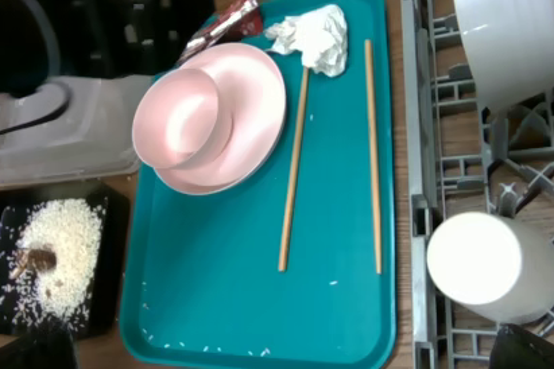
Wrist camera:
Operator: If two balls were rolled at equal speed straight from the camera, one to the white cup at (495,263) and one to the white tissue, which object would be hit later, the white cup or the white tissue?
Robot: the white tissue
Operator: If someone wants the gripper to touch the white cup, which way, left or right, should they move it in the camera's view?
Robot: right
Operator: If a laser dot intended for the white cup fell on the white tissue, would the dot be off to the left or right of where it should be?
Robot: left
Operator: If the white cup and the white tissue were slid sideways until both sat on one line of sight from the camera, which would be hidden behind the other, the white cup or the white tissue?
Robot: the white tissue
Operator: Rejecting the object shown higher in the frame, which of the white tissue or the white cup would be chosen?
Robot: the white cup
